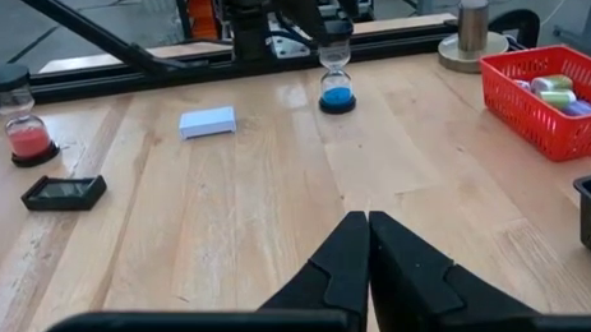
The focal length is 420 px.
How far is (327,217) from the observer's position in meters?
0.350

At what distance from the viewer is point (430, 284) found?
0.215ft

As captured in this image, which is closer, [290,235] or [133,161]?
[290,235]

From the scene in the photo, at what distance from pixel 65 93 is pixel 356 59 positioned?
0.417m

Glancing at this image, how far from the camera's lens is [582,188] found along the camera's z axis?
10.58 inches

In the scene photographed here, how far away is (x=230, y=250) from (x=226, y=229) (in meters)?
0.025

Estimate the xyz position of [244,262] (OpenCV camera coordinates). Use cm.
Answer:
(-3.8, 7.3, 32.1)

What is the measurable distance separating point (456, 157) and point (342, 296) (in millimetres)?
372

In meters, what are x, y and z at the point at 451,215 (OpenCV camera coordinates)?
(0.130, 0.041, 0.337)

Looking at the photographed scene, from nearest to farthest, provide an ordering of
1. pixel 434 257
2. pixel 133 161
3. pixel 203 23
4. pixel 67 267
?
1. pixel 434 257
2. pixel 67 267
3. pixel 133 161
4. pixel 203 23

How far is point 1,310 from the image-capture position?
1.013ft

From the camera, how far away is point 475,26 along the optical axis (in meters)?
0.539

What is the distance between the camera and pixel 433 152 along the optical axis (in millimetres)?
410

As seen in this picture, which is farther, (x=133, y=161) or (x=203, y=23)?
(x=203, y=23)

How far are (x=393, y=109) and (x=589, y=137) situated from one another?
205mm

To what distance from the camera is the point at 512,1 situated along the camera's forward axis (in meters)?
3.210

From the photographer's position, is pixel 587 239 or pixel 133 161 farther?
pixel 133 161

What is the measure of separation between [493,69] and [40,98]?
0.589m

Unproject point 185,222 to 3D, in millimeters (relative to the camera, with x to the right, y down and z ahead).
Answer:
(-94, 49, 365)

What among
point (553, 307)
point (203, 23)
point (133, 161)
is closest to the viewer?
point (553, 307)

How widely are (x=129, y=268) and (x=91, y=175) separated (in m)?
0.155

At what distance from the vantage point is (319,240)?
1.085ft

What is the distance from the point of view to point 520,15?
604 mm
